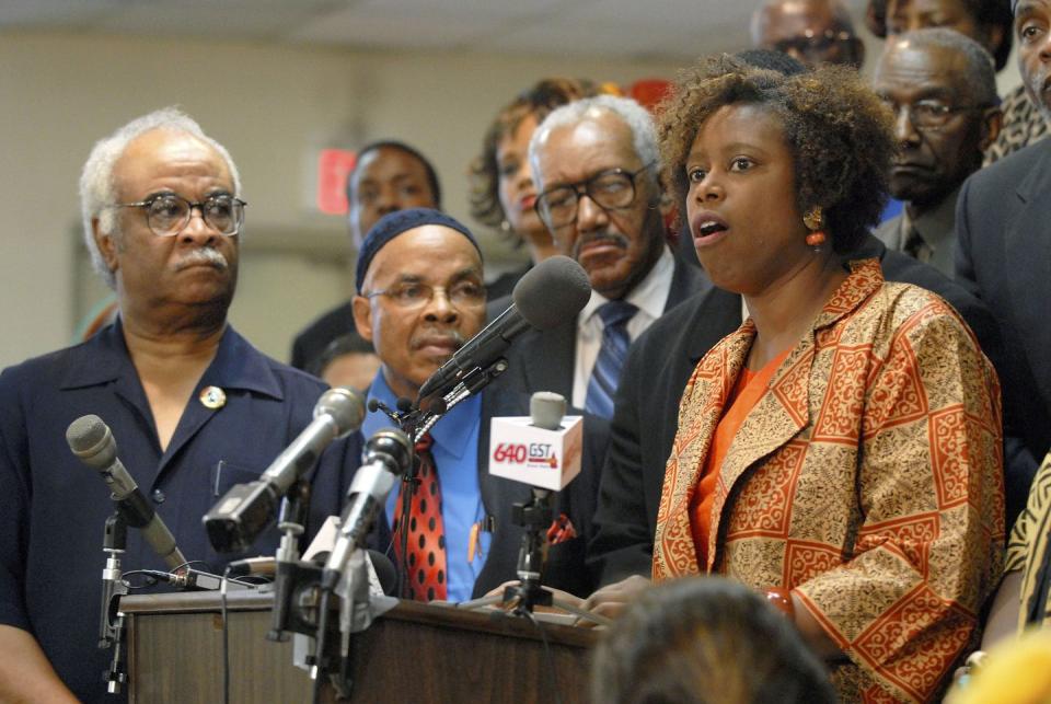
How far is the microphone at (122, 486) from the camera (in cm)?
588.7
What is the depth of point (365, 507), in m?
4.81
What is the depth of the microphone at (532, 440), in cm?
525.4
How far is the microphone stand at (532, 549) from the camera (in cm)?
519.9
